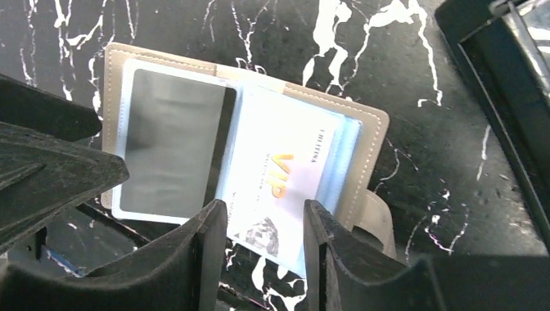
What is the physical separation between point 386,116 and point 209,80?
9.4 centimetres

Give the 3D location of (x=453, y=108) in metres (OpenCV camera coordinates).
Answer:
(0.082, -0.022, 0.161)

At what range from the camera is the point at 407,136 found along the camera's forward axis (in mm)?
173

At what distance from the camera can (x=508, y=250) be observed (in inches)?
6.36

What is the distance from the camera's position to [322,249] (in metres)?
0.097

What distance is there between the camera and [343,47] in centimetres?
17.9

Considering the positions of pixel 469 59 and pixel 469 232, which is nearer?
pixel 469 59

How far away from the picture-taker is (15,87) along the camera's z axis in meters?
0.184

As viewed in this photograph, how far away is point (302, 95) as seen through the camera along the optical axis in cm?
18.8

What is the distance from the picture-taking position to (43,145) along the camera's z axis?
0.139 m

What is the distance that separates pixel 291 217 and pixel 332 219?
8.3 centimetres

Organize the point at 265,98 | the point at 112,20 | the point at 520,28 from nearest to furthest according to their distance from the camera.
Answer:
the point at 520,28
the point at 265,98
the point at 112,20

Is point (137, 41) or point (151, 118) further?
point (137, 41)

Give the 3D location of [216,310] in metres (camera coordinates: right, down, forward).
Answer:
(-0.043, 0.114, 0.257)

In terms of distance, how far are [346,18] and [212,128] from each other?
9.1 centimetres

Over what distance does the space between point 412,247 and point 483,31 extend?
0.359ft

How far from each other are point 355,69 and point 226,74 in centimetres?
7.0

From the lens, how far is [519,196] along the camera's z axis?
156 mm

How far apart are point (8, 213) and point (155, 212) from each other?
8.3 cm

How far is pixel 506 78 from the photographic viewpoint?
120 mm

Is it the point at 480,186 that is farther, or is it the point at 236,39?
the point at 236,39

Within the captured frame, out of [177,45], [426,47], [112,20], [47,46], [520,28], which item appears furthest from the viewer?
[47,46]

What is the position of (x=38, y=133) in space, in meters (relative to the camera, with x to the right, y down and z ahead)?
(-0.092, -0.008, 0.139)
